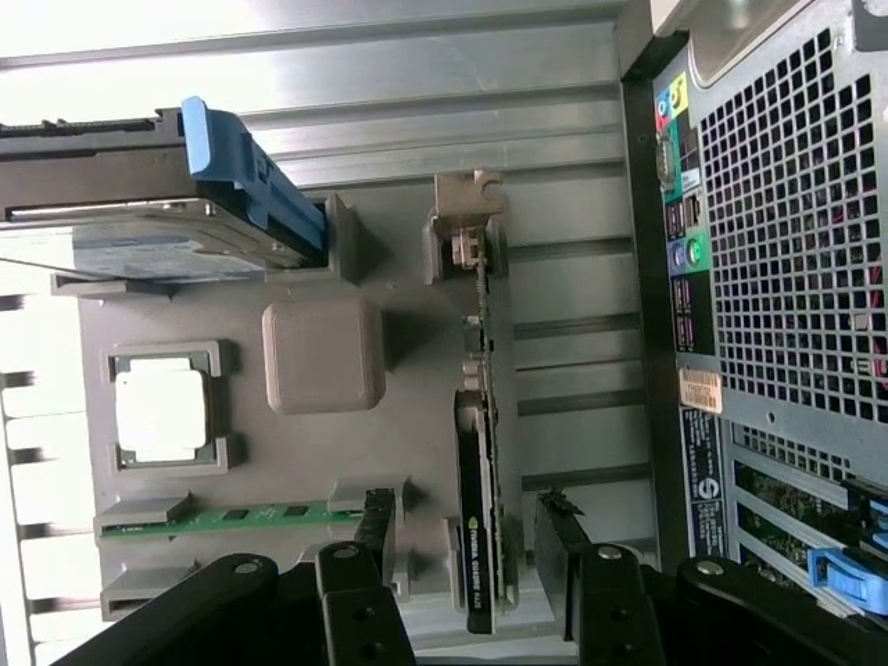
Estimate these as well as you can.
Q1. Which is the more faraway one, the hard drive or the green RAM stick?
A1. the green RAM stick

